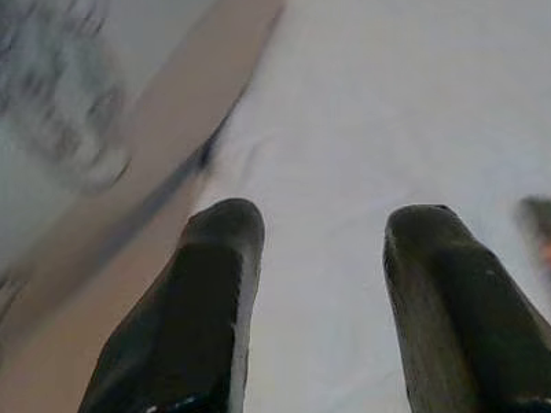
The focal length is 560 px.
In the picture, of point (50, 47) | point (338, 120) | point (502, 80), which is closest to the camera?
point (50, 47)

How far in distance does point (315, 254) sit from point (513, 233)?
0.458 ft

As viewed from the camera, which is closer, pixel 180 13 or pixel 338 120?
pixel 180 13

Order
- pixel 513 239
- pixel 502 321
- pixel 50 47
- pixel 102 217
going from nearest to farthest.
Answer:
pixel 502 321, pixel 50 47, pixel 102 217, pixel 513 239

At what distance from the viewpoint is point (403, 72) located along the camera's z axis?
0.564 m

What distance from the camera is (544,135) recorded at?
484 mm

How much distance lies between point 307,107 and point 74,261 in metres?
0.287

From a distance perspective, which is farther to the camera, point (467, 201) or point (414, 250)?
point (467, 201)

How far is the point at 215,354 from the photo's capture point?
0.061 metres

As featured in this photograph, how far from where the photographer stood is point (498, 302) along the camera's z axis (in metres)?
0.068

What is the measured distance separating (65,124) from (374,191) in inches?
9.14

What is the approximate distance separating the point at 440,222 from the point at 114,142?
218mm

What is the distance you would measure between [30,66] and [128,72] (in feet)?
0.314

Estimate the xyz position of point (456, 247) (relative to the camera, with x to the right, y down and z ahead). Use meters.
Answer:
(0.026, 0.006, 0.079)

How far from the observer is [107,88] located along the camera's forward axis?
275 mm

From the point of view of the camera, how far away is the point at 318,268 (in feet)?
1.091

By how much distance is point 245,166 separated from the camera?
0.413m

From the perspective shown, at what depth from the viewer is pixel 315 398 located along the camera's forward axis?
26.5 centimetres

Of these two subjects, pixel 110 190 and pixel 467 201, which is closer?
pixel 110 190

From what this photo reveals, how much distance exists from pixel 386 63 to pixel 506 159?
0.184m

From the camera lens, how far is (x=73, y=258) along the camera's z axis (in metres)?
0.250

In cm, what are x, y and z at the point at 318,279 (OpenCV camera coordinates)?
(2.5, 4.2, 32.6)

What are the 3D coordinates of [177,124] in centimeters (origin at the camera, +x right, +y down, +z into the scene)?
(-6.4, -5.4, 36.6)
